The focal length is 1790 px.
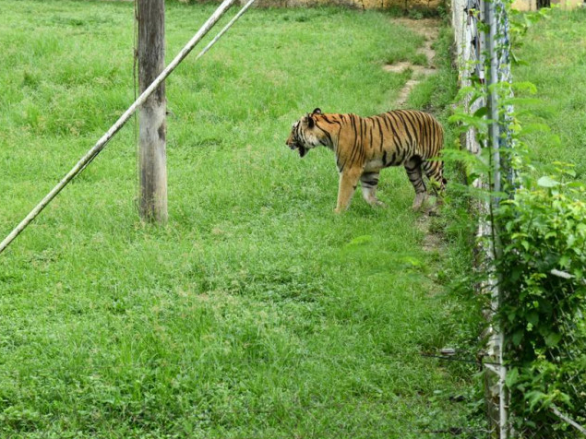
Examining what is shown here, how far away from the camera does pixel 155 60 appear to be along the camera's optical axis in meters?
16.2

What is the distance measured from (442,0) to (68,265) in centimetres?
2293

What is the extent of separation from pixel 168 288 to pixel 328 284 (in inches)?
47.4

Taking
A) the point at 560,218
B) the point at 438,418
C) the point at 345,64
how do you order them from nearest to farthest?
1. the point at 560,218
2. the point at 438,418
3. the point at 345,64

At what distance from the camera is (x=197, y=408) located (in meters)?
10.1

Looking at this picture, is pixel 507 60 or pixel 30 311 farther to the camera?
pixel 30 311

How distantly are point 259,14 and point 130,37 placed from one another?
261 inches

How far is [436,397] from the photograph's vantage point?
1043 cm

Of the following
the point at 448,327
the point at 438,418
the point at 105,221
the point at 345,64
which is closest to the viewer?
the point at 438,418

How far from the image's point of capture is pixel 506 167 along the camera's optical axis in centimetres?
817

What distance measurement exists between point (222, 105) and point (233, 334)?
38.5ft

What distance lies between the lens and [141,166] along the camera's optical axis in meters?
16.6

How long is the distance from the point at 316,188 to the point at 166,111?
2.14 metres

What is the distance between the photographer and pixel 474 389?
33.3 ft

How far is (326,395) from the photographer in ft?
34.1

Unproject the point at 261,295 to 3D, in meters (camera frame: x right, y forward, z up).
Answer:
(-0.23, 13.00, -0.55)

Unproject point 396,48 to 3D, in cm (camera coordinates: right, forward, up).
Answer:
(169, 2925, 280)

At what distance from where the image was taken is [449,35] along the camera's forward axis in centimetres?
3047

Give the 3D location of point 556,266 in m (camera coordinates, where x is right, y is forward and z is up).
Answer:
(1.12, 7.63, -0.20)

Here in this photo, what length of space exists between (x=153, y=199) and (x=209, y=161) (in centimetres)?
343

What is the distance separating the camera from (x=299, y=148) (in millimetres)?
18002

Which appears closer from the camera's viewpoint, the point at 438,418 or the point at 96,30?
the point at 438,418

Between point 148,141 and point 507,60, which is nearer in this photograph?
point 507,60
